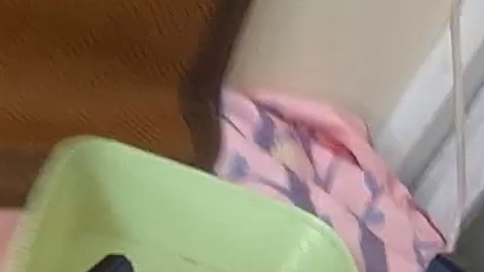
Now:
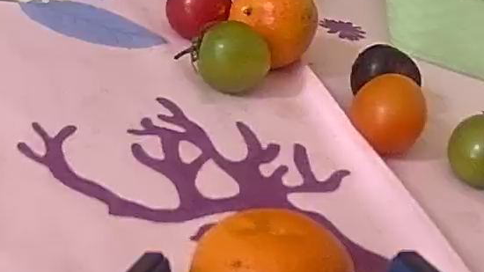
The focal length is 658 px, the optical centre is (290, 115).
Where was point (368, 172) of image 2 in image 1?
out of view
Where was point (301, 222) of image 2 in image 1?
out of view
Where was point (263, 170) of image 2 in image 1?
out of view
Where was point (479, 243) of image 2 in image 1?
out of view
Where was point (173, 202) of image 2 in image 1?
out of view
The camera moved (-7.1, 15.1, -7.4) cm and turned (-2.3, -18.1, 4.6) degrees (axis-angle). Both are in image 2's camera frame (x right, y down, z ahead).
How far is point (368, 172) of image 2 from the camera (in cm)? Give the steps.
Same point in image 1: out of view, so can't triangulate
Estimated depth ≈ 23.2 cm
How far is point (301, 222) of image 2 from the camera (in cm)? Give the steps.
Same point in image 1: out of view, so can't triangulate
Estimated depth ≈ 15.3 cm
